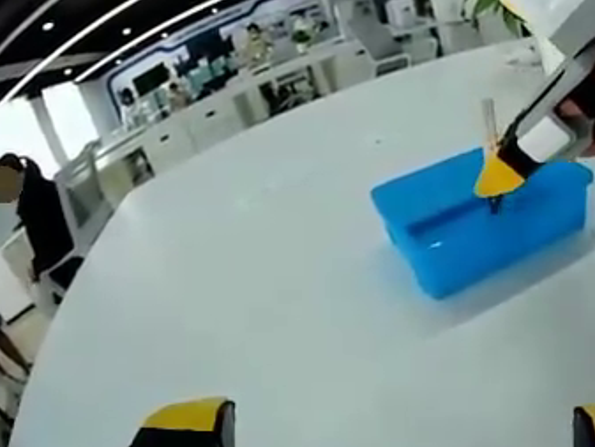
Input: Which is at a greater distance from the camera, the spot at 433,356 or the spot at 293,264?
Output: the spot at 293,264
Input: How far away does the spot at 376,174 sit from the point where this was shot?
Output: Depth: 49.8 cm.
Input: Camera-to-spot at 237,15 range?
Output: I'd say 483.0 cm.
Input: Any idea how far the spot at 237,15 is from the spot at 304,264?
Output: Close to 547.0 cm.
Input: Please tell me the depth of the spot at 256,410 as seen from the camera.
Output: Approximately 25.9 cm.
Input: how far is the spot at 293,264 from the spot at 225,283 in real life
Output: roughly 8.9 cm
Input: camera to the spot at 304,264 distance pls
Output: Roughly 39.3 cm.
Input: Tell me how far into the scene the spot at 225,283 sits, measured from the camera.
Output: Approximately 42.6 cm.
